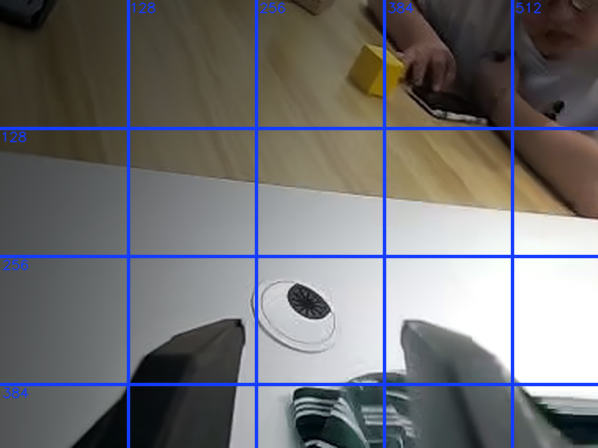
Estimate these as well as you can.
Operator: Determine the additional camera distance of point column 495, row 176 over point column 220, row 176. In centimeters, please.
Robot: 31
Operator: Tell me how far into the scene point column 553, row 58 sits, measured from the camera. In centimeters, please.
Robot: 77
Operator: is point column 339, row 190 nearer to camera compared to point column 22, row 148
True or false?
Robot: False.
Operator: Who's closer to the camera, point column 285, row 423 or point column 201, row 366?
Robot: point column 201, row 366
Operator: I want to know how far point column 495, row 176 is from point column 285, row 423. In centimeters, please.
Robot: 57
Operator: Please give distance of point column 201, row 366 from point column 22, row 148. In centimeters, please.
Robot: 30
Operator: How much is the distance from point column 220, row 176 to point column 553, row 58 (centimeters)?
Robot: 64
